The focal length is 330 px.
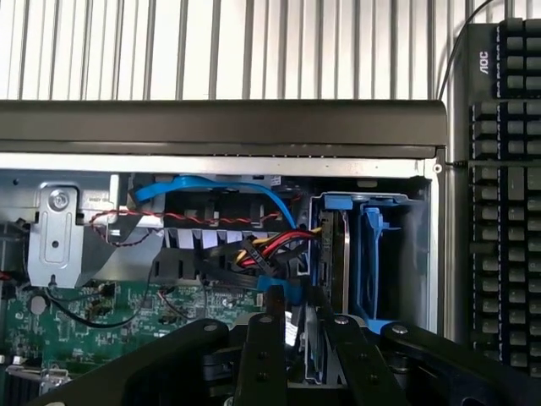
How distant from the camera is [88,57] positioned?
1.325ft

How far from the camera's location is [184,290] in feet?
1.160

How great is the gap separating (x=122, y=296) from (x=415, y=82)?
1.310ft

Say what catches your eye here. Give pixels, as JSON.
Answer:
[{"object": "disk", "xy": [311, 342]}]

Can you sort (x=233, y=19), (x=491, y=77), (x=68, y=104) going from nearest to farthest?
(x=68, y=104) < (x=491, y=77) < (x=233, y=19)

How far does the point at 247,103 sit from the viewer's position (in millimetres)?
202

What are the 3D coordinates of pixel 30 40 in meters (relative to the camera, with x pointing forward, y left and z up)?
(0.413, 0.302, 0.209)

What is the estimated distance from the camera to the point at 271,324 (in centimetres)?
10.7

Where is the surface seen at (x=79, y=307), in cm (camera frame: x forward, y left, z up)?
(36.2, 20.9, -11.1)

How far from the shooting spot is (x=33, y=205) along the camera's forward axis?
0.286 m

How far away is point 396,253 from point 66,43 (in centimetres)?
44.9

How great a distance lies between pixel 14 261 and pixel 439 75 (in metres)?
0.516

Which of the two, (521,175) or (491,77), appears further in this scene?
(491,77)

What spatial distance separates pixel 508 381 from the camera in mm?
75

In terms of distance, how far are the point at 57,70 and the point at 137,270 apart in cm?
26.9

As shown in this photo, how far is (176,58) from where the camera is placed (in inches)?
15.48

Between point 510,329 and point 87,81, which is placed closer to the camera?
point 510,329

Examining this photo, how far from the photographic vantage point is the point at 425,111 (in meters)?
0.189
